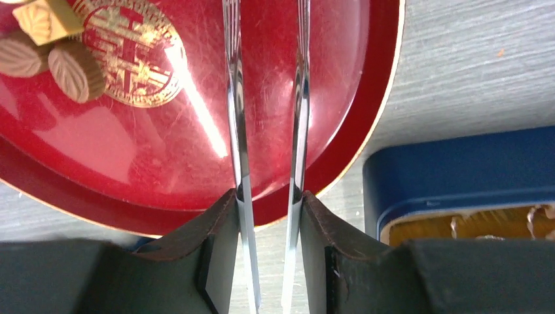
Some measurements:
Which object is farther from the gripper's fingertips in 3D space, the gold emblem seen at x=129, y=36 or the red tray seen at x=120, y=158? -> The red tray.
What is the camera-frame offset (left/right, up/down, forward/back) of the gold emblem seen at x=129, y=36 relative to the chocolate seen at x=76, y=70? In centimetres, please. -> Right by 3.2 centimeters, up by 1.9 centimeters and back by 0.1 centimeters.
